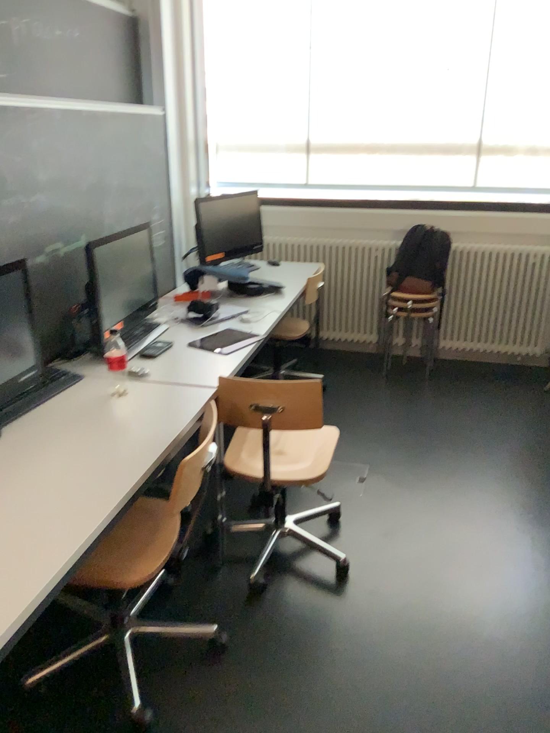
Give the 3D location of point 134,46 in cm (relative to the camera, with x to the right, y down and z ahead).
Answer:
(-69, -155, 301)

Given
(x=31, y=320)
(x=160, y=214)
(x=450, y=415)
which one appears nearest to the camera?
(x=31, y=320)

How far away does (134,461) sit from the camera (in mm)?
1623

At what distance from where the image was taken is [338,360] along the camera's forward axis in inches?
174

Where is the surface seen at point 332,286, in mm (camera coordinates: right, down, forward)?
(426, -525, 4430)

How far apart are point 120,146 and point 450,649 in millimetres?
2389

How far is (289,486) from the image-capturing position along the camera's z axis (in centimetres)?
225

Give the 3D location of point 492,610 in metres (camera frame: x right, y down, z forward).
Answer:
(0.75, 0.86, 2.09)

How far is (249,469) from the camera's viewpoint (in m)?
2.23

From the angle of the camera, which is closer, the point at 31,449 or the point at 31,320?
the point at 31,449

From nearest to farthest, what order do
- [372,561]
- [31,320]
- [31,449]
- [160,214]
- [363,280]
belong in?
1. [31,449]
2. [31,320]
3. [372,561]
4. [160,214]
5. [363,280]

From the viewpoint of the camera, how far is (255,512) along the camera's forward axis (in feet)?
8.57

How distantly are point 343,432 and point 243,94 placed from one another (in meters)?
2.62

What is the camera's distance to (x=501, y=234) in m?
4.05

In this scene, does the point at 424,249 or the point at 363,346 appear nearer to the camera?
the point at 424,249

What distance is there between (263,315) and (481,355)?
214 centimetres

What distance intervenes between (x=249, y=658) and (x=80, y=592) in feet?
2.06

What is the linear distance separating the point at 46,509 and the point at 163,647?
783 mm

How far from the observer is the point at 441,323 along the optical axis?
436 cm

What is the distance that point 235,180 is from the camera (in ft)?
14.6

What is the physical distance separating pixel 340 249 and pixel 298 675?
309cm

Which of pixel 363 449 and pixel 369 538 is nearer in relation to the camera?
pixel 369 538

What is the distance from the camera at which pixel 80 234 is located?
96.5 inches
